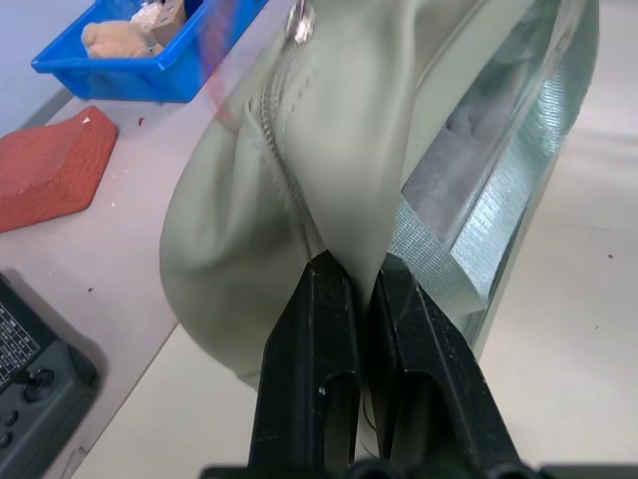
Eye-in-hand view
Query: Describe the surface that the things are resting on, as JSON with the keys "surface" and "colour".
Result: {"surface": "flat tabletop", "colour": "off-white"}
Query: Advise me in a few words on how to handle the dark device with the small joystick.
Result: Lift by its body, avoiding the joystick.
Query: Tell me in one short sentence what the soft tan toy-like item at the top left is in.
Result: It is in a blue plastic bin.
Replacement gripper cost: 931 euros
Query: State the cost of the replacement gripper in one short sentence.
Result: The replacement gripper costs 931 euros.
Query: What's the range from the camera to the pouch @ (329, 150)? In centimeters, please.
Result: 7.5
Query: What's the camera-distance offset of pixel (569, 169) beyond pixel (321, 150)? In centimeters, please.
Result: 16.7
